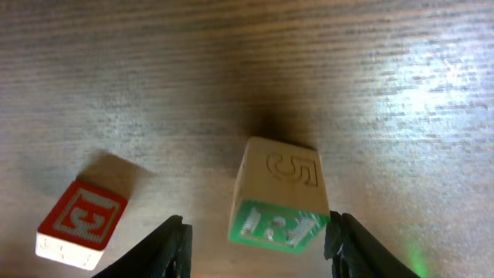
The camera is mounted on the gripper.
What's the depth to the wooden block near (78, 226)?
That's 11.9 centimeters.
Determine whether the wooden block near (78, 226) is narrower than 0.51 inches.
no
